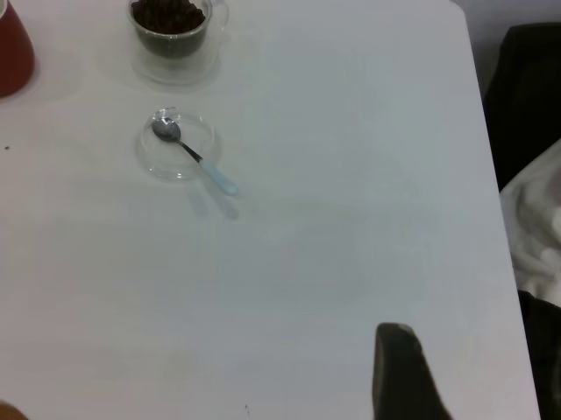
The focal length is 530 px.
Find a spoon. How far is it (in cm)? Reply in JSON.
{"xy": [166, 129], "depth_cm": 56.1}
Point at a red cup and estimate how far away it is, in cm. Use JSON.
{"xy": [16, 50], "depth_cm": 54.0}
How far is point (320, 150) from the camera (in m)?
0.579
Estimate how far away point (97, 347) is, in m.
0.447
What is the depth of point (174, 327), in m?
0.462
